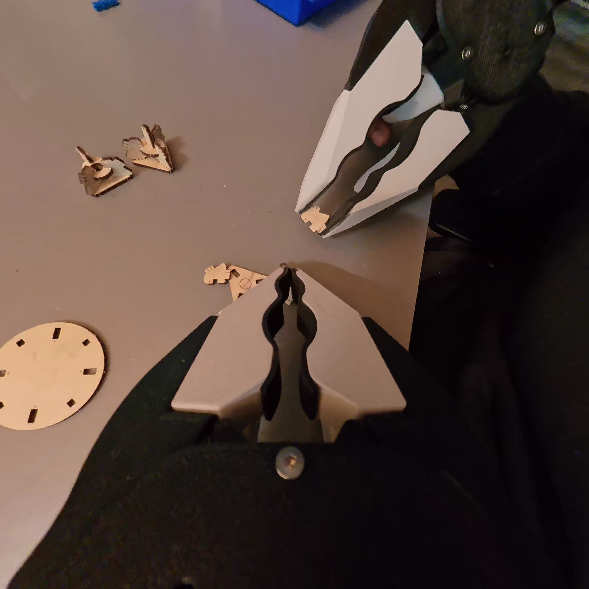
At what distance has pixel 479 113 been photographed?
14.0 cm

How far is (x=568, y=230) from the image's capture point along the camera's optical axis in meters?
0.149

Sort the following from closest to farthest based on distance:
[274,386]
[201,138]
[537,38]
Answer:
1. [274,386]
2. [537,38]
3. [201,138]

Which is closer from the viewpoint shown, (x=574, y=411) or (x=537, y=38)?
(x=574, y=411)

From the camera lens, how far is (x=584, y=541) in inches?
3.91

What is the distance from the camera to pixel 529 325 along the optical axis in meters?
0.140

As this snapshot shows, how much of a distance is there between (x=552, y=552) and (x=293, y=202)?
0.767ft

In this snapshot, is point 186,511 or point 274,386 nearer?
point 186,511

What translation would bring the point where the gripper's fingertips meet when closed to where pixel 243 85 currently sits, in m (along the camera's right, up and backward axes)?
(-0.047, 0.181, -0.078)

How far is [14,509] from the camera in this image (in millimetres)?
111

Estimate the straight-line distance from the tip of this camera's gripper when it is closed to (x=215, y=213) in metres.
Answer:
0.078

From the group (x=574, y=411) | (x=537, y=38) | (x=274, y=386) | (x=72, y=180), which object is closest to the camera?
(x=274, y=386)

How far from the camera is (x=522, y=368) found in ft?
0.438

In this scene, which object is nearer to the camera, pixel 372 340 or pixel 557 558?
pixel 372 340

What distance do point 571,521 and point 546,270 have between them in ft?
0.397

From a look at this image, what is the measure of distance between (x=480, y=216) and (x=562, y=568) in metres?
0.282

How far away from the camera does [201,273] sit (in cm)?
16.4

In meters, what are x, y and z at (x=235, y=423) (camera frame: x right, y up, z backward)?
(-0.015, -0.034, -0.065)

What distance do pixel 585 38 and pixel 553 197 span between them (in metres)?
3.832

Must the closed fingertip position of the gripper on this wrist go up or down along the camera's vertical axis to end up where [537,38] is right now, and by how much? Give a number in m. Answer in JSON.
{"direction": "up", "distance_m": 0.119}

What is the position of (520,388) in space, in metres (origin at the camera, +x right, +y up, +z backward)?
(0.120, -0.050, -0.131)

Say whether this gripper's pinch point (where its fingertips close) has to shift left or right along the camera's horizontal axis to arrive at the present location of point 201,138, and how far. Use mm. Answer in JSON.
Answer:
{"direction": "left", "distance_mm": 76}

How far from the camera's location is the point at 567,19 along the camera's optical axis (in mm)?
2293

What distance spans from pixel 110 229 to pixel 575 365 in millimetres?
262

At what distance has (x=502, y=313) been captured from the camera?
0.166m

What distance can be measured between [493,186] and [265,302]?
0.837 ft

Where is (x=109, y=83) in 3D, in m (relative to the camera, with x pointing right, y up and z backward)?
(-0.152, 0.173, -0.203)
